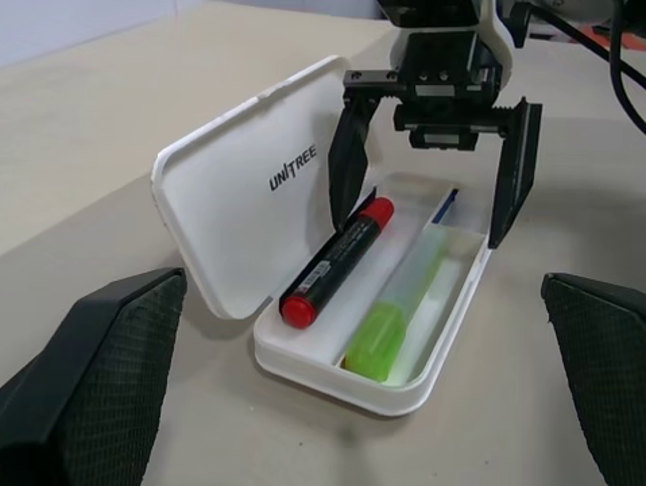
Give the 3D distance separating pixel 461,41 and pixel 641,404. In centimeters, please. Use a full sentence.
The actual distance between pixel 461,41 and pixel 641,404 is close to 21.7 cm.
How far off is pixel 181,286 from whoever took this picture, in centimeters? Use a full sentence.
From the viewpoint of this photo, pixel 181,286 is 10.3 cm away.
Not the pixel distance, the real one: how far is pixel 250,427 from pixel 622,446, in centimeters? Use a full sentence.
Pixel 622,446 lies at a distance from pixel 250,427 of about 19.4 cm.
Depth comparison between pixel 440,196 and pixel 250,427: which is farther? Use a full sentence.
Comparing pixel 440,196 with pixel 250,427, the object at greater depth is pixel 440,196.
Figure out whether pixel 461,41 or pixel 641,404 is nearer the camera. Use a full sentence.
From the camera's viewpoint, the closer of pixel 641,404 and pixel 461,41 is pixel 641,404.
